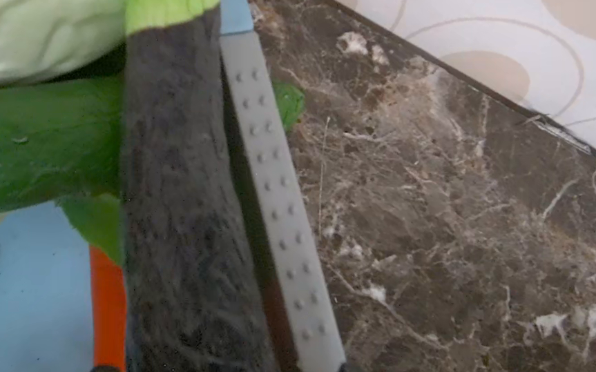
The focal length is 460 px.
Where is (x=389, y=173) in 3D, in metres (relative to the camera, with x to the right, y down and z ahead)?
(0.041, -0.007, 0.229)

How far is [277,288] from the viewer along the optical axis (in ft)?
0.357

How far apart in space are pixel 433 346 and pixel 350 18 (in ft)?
0.487

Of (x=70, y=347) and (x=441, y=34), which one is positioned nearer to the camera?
(x=70, y=347)

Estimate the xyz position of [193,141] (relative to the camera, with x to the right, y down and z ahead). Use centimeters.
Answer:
(-2.2, -0.9, 9.2)

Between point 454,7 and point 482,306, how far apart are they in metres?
0.135

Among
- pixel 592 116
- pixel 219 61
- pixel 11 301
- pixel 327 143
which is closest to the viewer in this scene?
pixel 219 61

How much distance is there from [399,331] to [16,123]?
0.178m

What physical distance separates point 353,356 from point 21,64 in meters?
0.167

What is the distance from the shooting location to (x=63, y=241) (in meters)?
0.154

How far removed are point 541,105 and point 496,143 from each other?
44mm

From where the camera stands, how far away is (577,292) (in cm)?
26.8

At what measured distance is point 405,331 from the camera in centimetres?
22.0

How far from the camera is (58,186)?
0.099 metres

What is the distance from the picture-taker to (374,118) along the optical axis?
0.755 feet

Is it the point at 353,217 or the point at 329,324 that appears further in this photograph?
the point at 353,217

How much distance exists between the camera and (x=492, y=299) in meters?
0.243

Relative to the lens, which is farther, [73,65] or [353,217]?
[353,217]

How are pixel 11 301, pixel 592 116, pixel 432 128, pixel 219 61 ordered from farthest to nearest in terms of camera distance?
pixel 592 116
pixel 432 128
pixel 11 301
pixel 219 61

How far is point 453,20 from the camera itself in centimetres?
24.6

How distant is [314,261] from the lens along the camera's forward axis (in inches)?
4.38

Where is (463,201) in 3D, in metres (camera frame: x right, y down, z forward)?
(0.078, 0.005, 0.245)

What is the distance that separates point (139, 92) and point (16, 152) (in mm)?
30
